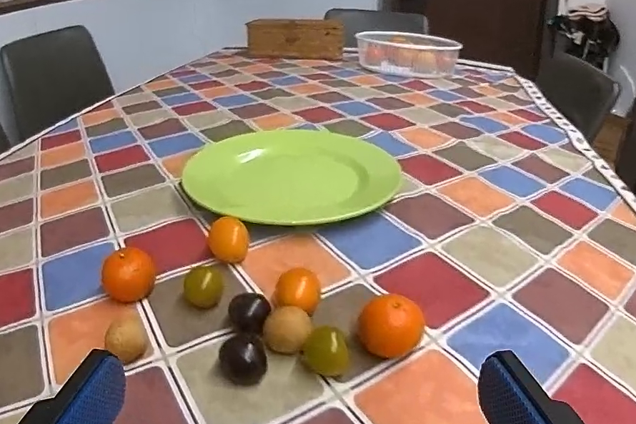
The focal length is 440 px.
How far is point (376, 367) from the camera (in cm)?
24.8
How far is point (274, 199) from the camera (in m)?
0.41
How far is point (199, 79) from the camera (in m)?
0.91
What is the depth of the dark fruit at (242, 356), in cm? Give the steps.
Real size: about 2.9 cm
Endpoints: (242, 333), (242, 385)
Apparent size = 385 - 333 = 52 px
Distance = focal length * real size / apparent size = 440 * 2.9 / 52 = 24.5 cm
